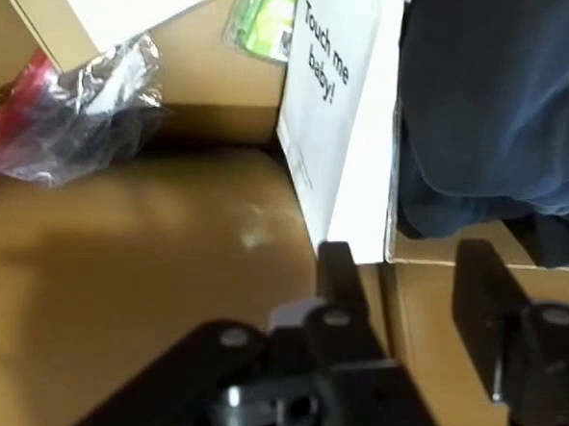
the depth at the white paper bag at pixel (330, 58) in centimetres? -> Maybe 63.7cm.
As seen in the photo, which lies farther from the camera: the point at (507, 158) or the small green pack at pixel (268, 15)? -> The small green pack at pixel (268, 15).
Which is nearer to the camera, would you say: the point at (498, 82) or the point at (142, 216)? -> The nearer one is the point at (498, 82).
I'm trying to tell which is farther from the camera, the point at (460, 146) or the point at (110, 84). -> The point at (110, 84) lies farther out.
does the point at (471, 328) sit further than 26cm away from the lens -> No
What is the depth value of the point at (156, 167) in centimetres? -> Approximately 80.3cm.
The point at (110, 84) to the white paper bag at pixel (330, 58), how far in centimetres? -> 27.6cm or so.
